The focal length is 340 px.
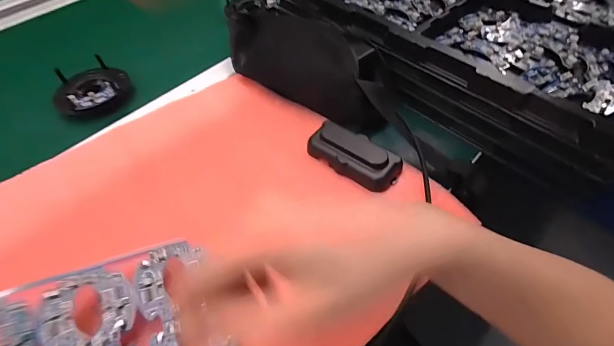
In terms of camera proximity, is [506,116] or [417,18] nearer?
[506,116]

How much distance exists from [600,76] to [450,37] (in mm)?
167

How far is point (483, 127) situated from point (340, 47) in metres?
0.19

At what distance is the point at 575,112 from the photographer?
0.32 m

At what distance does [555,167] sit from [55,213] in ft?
1.79

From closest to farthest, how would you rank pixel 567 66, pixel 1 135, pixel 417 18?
1. pixel 567 66
2. pixel 417 18
3. pixel 1 135

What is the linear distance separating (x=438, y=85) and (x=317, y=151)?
169mm

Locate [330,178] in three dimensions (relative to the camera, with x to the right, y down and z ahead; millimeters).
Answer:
(27, 6, 382)

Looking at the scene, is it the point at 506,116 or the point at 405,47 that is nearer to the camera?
the point at 506,116

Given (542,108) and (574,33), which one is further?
(574,33)

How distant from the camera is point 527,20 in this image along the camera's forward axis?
1.460 ft

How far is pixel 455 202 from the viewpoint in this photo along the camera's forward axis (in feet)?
1.18

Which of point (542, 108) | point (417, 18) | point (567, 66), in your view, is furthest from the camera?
point (417, 18)

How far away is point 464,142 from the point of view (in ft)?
1.38

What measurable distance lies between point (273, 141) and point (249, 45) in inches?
6.05

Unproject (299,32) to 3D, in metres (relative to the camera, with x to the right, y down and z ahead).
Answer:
(-0.009, -0.176, 0.424)

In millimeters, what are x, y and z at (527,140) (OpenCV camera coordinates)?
(237, -35, 364)

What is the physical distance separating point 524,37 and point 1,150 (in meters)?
1.41

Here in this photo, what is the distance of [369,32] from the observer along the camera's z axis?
43.9 centimetres

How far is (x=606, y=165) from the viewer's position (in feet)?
1.04

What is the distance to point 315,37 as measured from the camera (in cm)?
42.0

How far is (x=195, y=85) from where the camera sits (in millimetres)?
501

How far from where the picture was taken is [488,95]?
369mm
